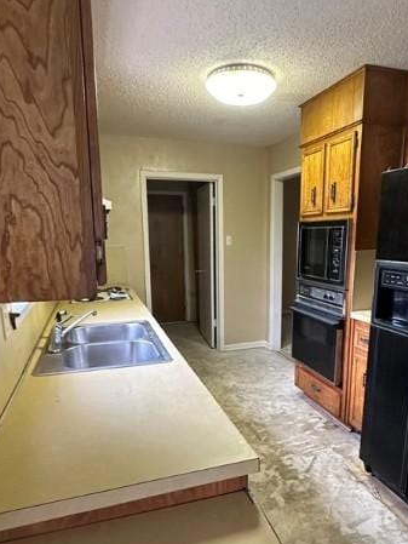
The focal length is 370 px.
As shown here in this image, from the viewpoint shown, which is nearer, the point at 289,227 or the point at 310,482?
the point at 310,482

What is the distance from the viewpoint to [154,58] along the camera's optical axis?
228cm

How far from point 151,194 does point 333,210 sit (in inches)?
136

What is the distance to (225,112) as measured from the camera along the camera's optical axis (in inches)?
127

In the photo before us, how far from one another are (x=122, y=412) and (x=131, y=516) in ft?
1.19

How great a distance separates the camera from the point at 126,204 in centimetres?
417

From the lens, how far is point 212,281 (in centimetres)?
461

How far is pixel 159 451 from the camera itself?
970mm

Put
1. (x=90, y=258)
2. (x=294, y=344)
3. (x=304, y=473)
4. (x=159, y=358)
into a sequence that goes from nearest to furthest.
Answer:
1. (x=90, y=258)
2. (x=159, y=358)
3. (x=304, y=473)
4. (x=294, y=344)

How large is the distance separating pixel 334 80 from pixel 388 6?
33.2 inches

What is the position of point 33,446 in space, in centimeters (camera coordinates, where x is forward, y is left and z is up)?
(103, 48, -50)

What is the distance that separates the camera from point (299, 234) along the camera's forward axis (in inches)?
122

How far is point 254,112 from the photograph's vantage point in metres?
3.21

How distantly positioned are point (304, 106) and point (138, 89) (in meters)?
1.28

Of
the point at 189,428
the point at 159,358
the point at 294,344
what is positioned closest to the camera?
the point at 189,428

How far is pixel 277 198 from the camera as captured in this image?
443 cm

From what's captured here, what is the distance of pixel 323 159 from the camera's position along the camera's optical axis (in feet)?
9.20

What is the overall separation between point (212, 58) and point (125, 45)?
0.48 metres

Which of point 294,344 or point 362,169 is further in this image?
point 294,344

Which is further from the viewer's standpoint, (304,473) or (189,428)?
(304,473)

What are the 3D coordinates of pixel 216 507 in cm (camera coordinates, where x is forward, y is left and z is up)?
(89, -3, -61)

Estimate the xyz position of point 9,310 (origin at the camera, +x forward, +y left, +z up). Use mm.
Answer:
(1417, 723, -157)

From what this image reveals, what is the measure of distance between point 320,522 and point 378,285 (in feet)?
4.21
